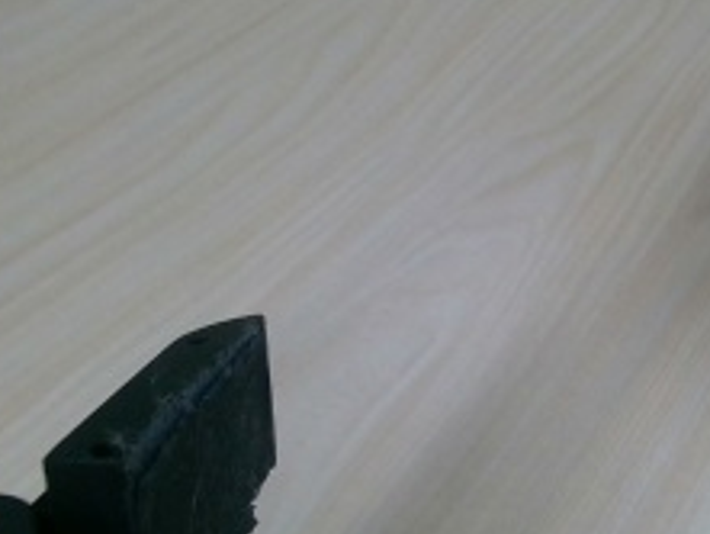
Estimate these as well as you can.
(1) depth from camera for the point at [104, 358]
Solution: 10.0 inches
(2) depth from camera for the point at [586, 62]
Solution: 13.7 inches
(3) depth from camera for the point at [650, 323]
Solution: 10.1 inches
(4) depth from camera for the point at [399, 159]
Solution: 12.2 inches
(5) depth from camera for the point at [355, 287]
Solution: 10.6 inches
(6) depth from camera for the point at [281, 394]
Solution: 9.6 inches
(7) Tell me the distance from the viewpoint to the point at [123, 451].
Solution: 2.7 inches
